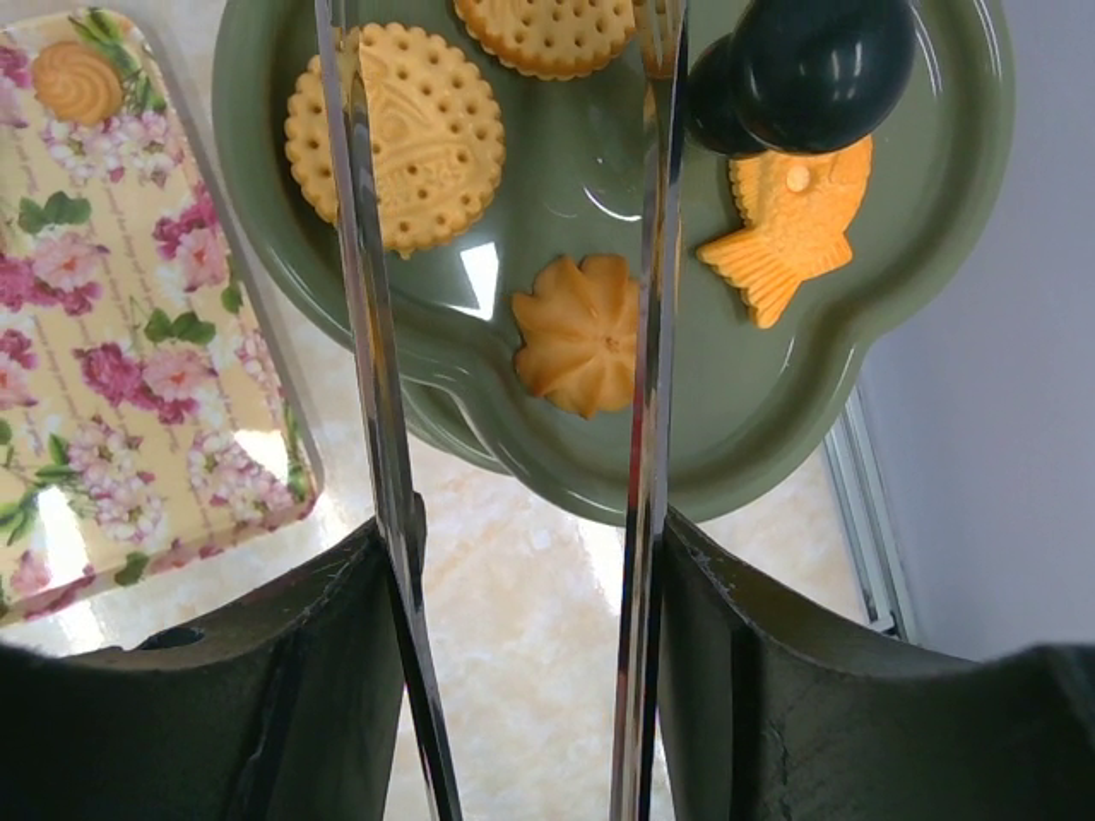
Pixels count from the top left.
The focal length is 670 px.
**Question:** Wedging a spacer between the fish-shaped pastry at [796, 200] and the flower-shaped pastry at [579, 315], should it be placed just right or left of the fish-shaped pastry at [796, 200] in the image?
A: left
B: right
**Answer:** A: left

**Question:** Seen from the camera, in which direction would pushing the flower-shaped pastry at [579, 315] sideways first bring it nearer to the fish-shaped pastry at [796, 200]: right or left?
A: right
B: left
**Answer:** A: right

